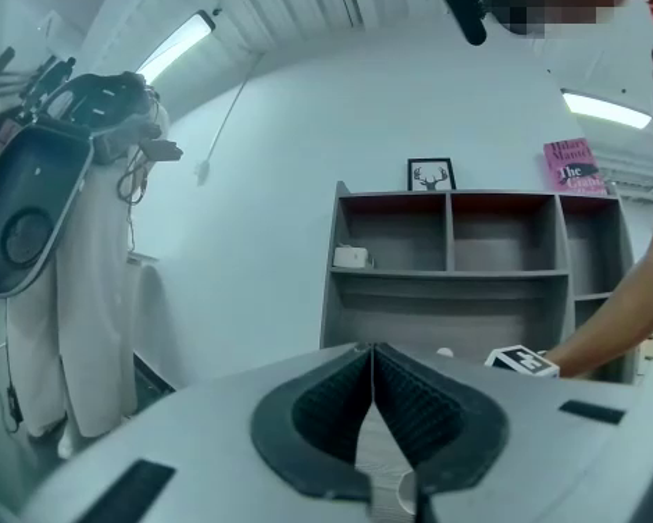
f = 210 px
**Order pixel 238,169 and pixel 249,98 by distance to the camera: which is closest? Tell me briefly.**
Going with pixel 238,169.

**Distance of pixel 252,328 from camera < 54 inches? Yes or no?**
yes

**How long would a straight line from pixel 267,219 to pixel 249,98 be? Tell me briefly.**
Best guess: 41.4 inches.

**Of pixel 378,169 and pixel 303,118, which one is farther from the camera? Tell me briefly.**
Pixel 303,118 is the more distant one.

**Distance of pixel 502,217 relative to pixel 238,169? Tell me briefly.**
Estimated: 46.9 inches.

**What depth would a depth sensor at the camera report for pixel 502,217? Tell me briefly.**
Looks like 18.7 inches.

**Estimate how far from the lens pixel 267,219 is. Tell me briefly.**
Somewhere near 34.0 inches.

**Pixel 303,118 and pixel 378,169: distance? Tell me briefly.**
They're about 21.0 inches apart.

